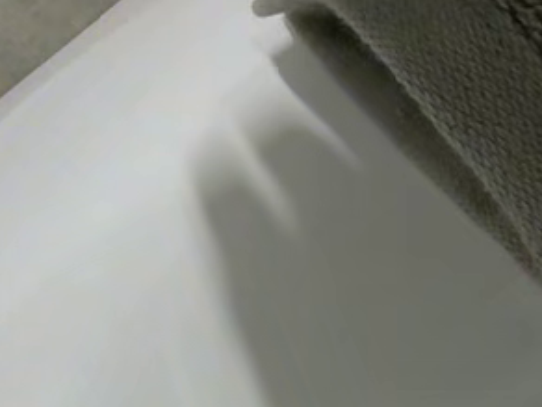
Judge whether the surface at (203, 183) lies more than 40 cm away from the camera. Nope
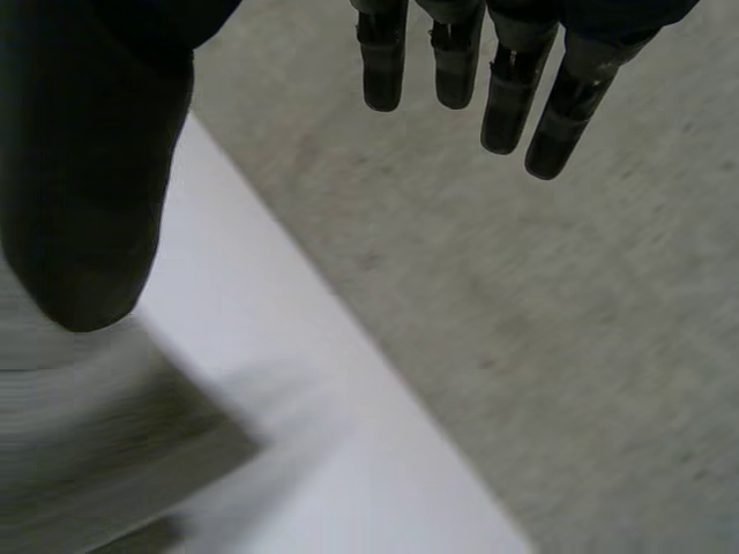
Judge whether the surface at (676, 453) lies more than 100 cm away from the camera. Nope
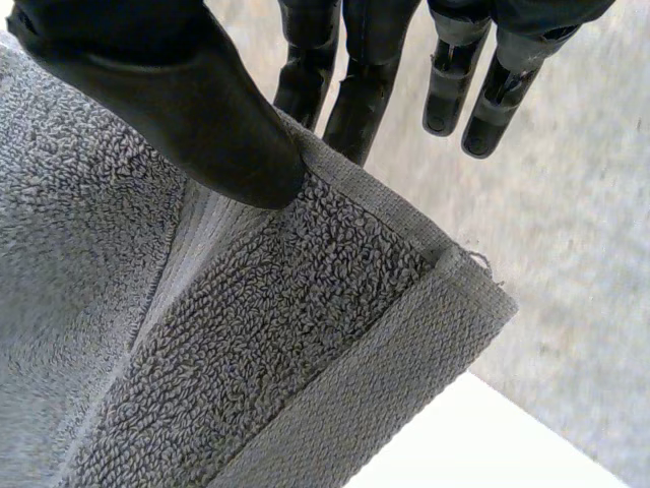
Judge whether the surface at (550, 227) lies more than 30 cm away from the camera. Yep
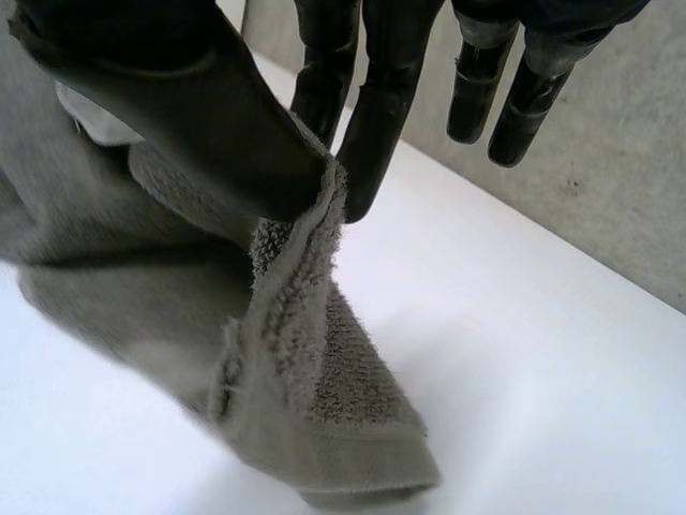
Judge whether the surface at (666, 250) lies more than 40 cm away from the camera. Yep
